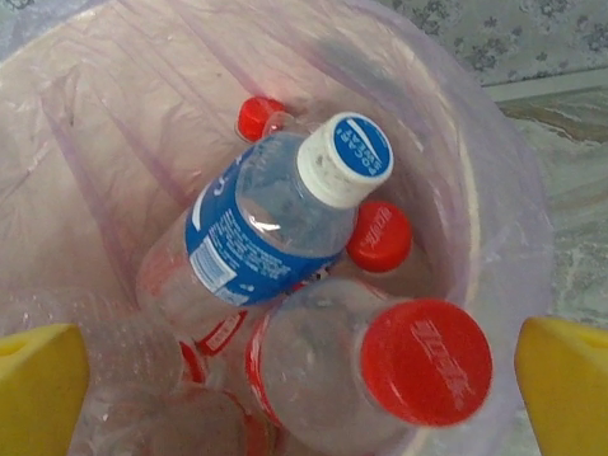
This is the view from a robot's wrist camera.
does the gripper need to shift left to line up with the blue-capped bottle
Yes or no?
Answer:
Yes
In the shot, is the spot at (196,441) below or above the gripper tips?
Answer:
Below
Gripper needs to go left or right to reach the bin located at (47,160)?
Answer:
Left
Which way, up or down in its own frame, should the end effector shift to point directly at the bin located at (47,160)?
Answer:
Down
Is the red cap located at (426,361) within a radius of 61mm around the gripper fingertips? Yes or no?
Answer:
Yes
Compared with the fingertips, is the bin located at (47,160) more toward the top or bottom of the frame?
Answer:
Top
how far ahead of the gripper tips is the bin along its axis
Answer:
199mm
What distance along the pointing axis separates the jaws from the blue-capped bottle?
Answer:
94mm
